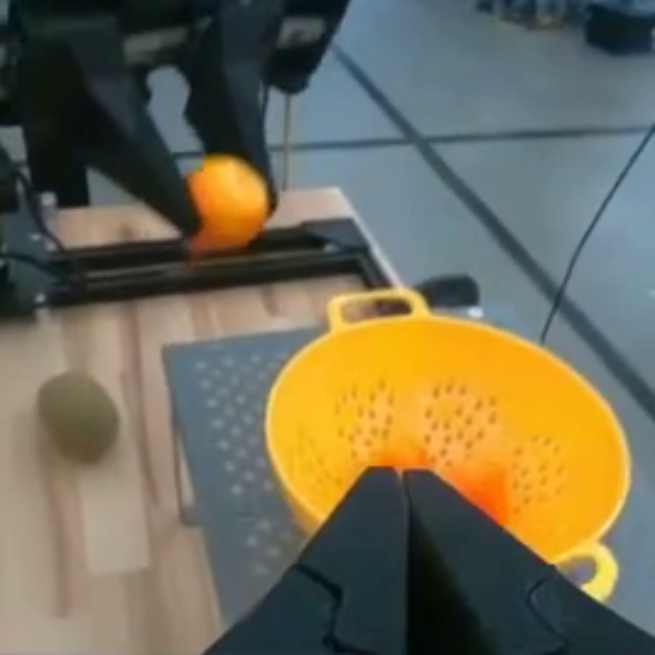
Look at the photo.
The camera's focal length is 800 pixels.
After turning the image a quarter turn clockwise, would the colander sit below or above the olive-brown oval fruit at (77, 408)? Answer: below
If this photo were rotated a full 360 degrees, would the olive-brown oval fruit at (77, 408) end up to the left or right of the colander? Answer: left
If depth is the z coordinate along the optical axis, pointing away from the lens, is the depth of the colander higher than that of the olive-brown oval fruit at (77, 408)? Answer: no
